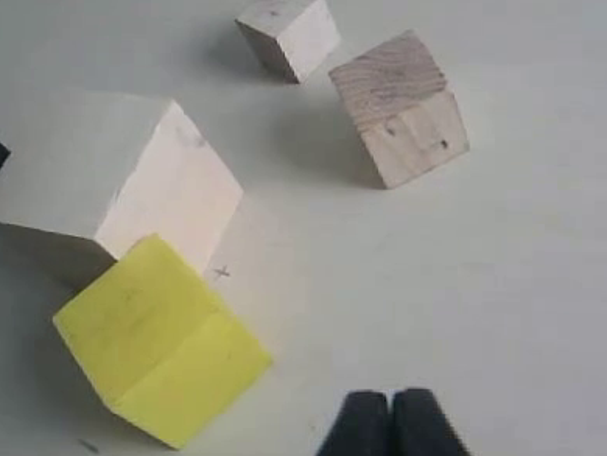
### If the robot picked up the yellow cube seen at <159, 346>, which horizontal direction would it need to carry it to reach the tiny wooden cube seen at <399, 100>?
Right

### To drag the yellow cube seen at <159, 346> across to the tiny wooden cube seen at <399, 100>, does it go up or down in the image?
Up

